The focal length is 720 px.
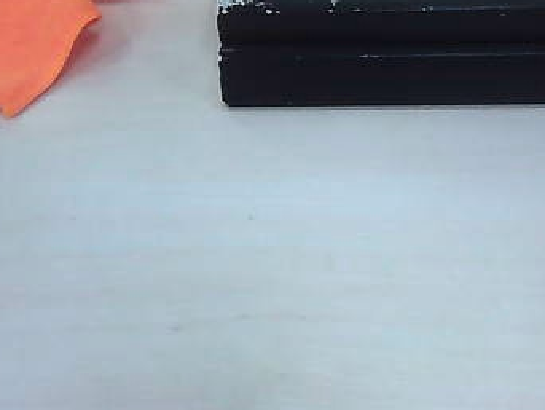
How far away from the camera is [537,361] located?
239 mm

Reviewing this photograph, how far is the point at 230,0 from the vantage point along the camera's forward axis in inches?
13.88

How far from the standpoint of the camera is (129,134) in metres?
0.356

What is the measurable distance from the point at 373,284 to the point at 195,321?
0.066m

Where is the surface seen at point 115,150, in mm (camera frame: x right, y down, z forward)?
(-73, -26, 347)

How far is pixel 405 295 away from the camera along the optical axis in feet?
0.870

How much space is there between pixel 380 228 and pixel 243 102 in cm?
11.1

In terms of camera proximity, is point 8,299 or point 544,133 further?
point 544,133

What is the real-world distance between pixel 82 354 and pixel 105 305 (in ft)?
0.073

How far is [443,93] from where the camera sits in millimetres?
354

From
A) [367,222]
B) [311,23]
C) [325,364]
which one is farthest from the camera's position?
[311,23]

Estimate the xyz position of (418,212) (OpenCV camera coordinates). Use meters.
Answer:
(0.061, 0.003, 0.299)

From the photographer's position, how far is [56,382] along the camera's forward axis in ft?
0.819

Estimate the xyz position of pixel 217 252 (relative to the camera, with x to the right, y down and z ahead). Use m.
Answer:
(-0.021, 0.019, 0.290)

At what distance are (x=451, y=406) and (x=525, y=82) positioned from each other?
18.4cm

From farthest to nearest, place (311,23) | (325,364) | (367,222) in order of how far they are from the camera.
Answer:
(311,23)
(367,222)
(325,364)

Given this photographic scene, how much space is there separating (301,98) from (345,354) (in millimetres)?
155

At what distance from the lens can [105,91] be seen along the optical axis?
0.388 metres

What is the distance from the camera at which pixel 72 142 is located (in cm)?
35.3

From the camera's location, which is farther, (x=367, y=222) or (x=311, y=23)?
(x=311, y=23)

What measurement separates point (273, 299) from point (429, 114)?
139mm

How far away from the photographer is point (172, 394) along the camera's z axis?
0.242 metres

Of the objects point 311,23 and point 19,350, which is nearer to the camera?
point 19,350
